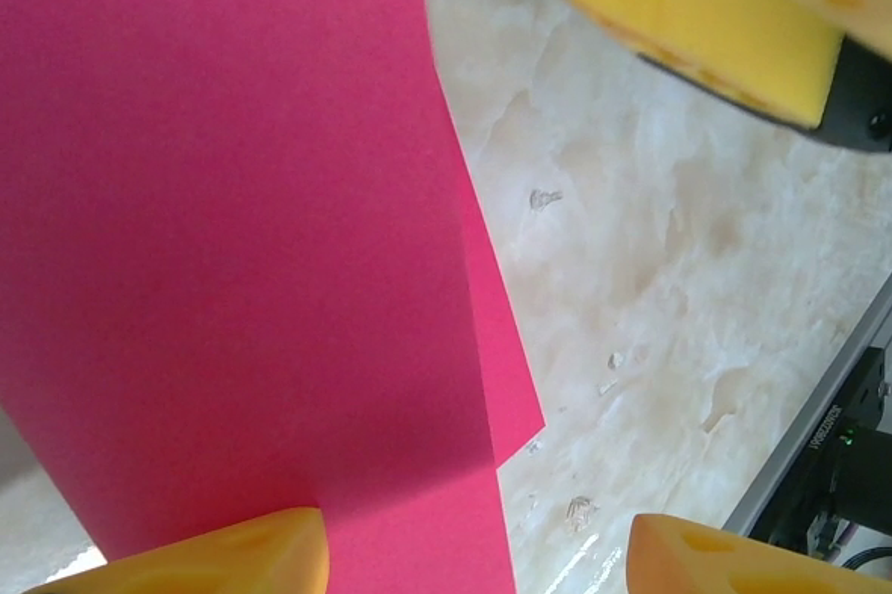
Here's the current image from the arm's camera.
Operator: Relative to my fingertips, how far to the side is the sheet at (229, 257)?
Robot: Maybe 2.9 cm to the left.
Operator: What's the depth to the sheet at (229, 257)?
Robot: Close to 6.9 cm.
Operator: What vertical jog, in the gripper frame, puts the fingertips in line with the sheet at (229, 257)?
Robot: About 4.8 cm up.
